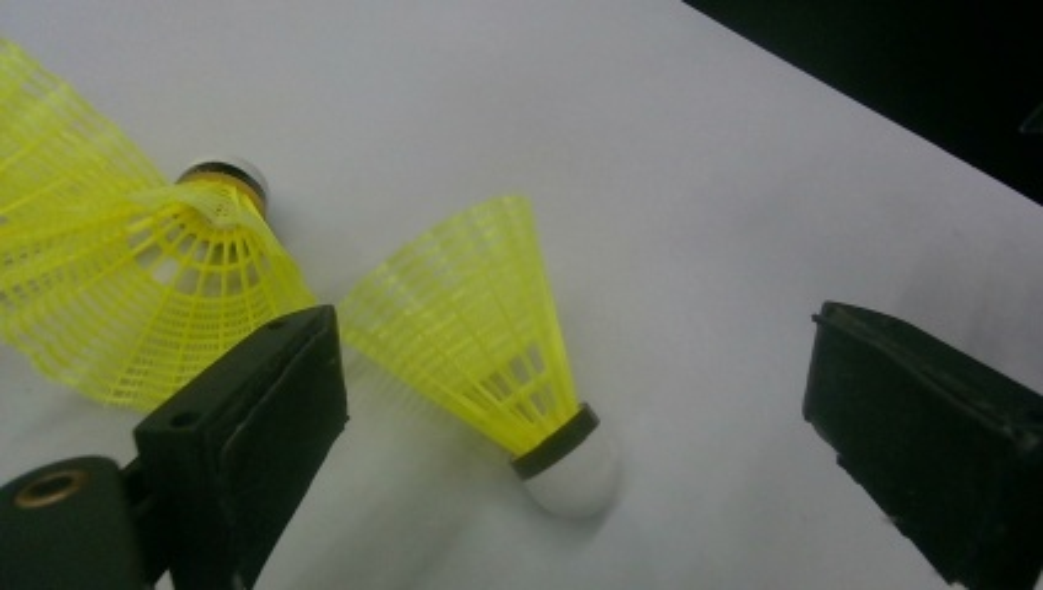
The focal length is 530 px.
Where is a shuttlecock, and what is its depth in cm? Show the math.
Position in the image: (151, 271)
Edges: (53, 377), (156, 173)
Apparent span = √((156 − 53)² + (377 − 173)²) = 229 px
True span ≈ 6.4 cm
Distance from the camera = focal length × true span / apparent span = 530 × 6.4 / 229 = 14.8 cm
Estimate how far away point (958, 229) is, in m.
0.28
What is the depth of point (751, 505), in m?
0.16
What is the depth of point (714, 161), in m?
0.27
